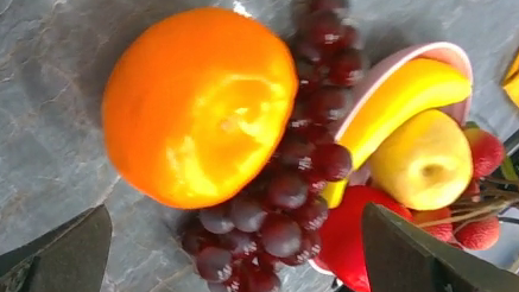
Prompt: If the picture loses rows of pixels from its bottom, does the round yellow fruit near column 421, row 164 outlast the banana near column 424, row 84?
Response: no

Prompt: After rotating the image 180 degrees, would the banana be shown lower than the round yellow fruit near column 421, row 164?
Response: yes

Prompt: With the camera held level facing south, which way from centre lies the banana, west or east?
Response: west

